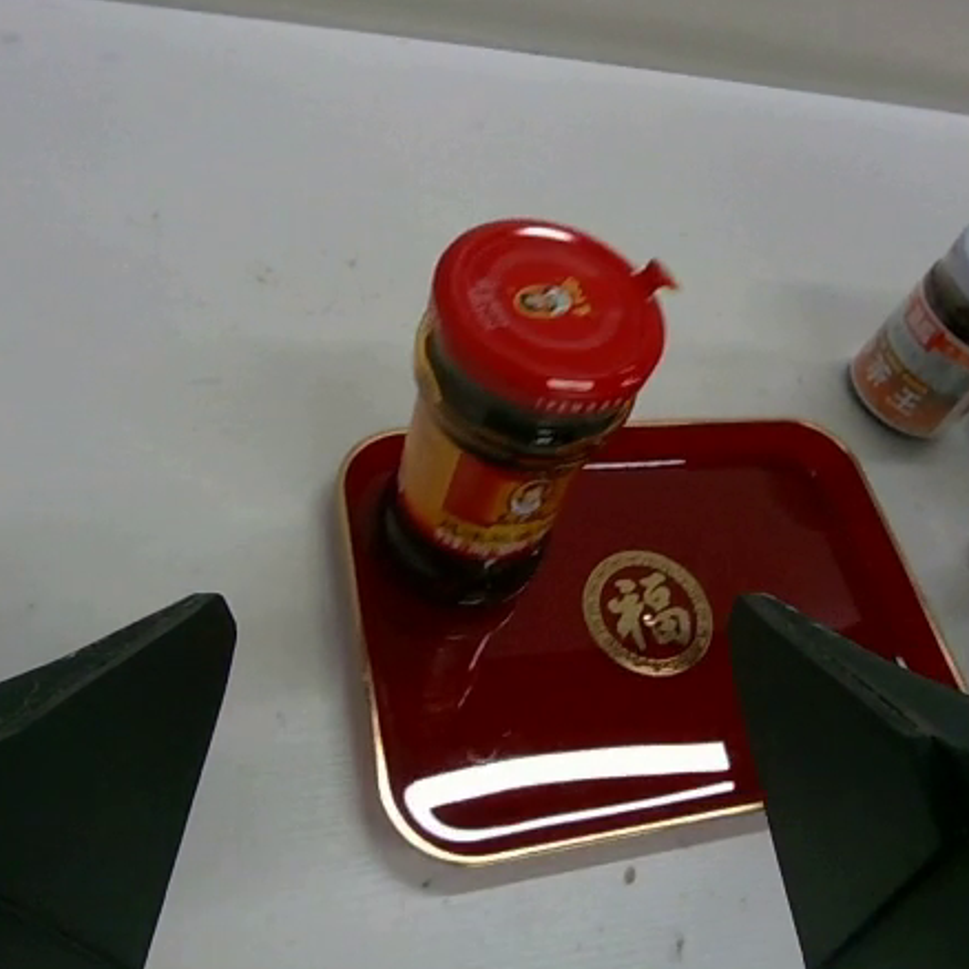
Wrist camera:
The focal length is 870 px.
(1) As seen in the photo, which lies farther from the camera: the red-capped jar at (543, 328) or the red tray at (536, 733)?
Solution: The red tray
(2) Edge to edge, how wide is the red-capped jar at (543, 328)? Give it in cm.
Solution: 5.5 cm
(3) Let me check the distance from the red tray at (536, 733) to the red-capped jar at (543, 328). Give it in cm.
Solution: 15.4 cm
